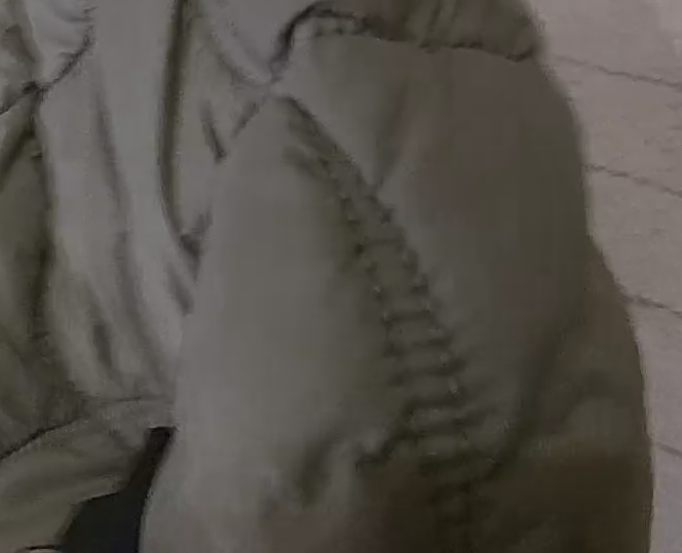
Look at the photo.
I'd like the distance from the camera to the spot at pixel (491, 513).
The spot at pixel (491, 513) sits about 0.063 meters away.

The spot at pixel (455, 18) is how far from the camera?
Roughly 0.096 meters from the viewpoint.

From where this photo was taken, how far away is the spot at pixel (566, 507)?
Looks like 0.063 meters.

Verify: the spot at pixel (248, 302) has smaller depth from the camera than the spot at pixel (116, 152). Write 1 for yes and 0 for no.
1

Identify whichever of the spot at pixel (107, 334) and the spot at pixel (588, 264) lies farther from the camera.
the spot at pixel (107, 334)

